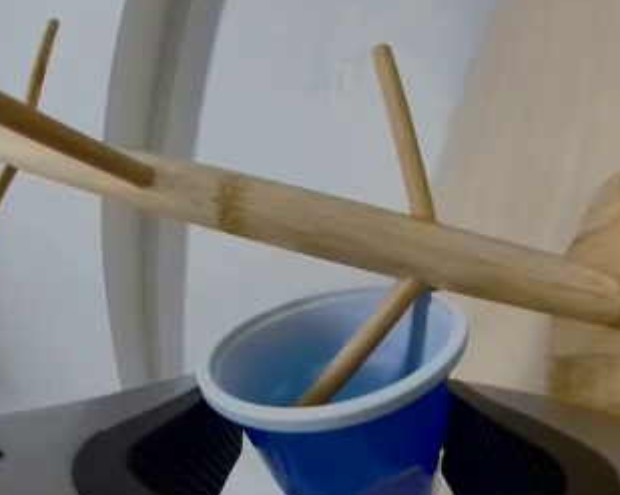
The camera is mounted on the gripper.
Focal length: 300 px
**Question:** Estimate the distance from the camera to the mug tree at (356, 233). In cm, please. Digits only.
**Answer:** 8.6

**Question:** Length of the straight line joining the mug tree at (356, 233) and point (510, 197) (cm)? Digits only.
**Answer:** 25.4

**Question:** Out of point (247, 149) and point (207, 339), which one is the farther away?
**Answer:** point (207, 339)

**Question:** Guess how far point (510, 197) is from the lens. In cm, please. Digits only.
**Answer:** 25.7

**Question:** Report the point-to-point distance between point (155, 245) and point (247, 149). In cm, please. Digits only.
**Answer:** 41.0

